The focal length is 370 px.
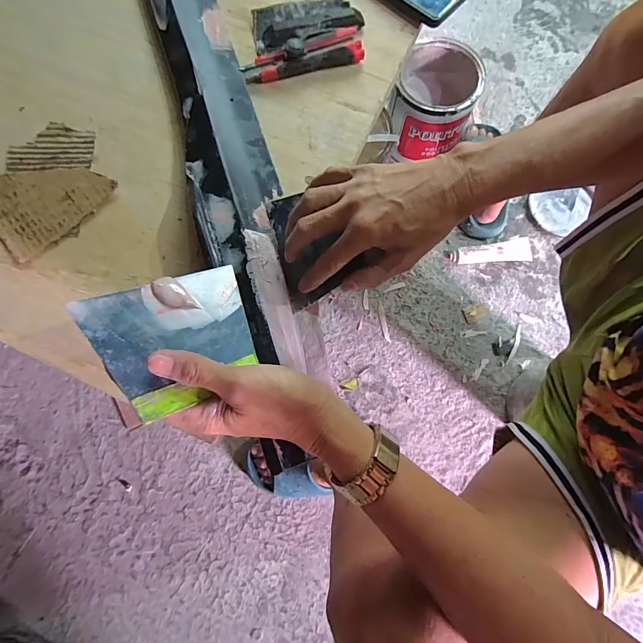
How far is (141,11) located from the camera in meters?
0.45

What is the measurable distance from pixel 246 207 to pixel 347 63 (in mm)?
225

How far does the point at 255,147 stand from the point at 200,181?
7.4 cm

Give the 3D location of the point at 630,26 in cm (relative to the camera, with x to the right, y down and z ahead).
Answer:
(30.9, -29.5, 36.9)

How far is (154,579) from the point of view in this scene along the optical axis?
2.277ft

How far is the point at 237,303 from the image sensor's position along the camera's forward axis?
284 mm

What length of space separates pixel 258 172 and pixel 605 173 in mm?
312

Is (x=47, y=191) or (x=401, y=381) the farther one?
(x=401, y=381)

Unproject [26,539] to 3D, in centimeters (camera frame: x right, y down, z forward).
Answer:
(-57.5, 42.5, 71.7)

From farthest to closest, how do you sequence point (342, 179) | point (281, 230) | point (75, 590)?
point (75, 590), point (281, 230), point (342, 179)

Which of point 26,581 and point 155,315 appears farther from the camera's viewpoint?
point 26,581

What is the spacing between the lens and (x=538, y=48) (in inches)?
36.07

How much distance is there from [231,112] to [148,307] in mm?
261

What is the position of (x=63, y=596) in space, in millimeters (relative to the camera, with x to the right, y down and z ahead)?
(-481, 514, 688)

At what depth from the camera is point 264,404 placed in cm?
22.9

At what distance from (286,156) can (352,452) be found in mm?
322

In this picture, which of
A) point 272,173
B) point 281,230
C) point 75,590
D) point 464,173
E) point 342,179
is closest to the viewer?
point 464,173

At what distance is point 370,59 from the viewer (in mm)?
435

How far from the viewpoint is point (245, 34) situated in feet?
1.46

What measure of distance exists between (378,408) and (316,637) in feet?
1.39

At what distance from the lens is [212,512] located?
0.72 metres

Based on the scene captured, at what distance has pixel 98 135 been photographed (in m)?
0.41
